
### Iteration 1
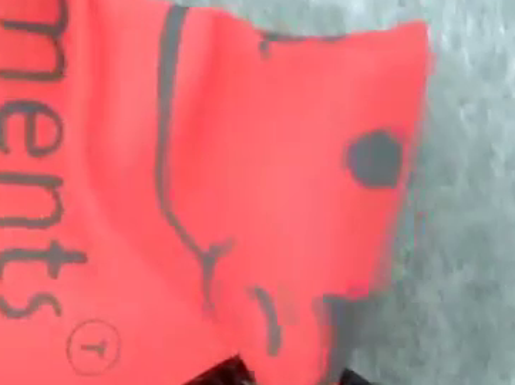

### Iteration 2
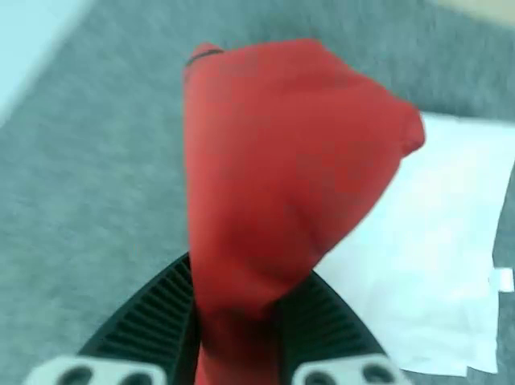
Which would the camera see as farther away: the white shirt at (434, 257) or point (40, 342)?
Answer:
Point (40, 342), by depth.
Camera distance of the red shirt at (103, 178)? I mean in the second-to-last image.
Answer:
Looks like 13.0 cm.
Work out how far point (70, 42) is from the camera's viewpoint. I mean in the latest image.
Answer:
That's 37.9 cm.
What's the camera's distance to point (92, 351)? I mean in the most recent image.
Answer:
I'd estimate 7.9 cm.
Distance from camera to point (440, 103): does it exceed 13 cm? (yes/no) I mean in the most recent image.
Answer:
Yes
